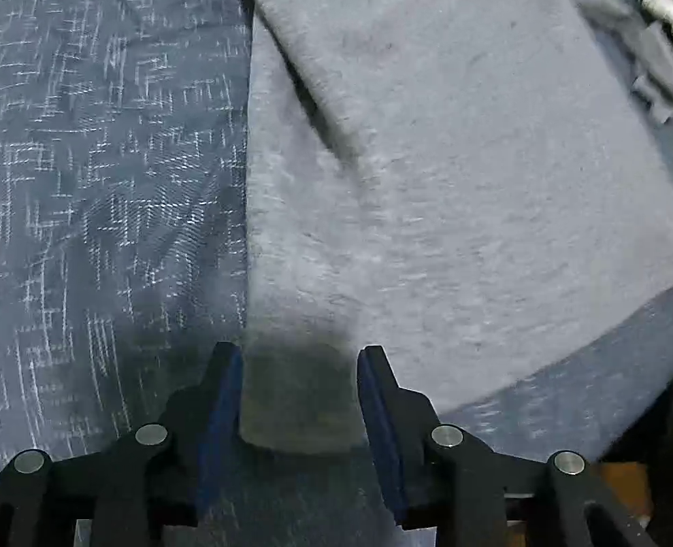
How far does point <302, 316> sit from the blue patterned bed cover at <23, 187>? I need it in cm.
About 12.3cm
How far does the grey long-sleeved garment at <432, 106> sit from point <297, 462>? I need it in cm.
About 19.5cm
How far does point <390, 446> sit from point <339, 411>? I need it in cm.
About 7.4cm
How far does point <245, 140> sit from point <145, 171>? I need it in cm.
About 4.6cm
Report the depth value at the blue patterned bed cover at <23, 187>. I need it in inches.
About 5.0in
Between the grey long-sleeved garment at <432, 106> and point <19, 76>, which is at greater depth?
The grey long-sleeved garment at <432, 106>
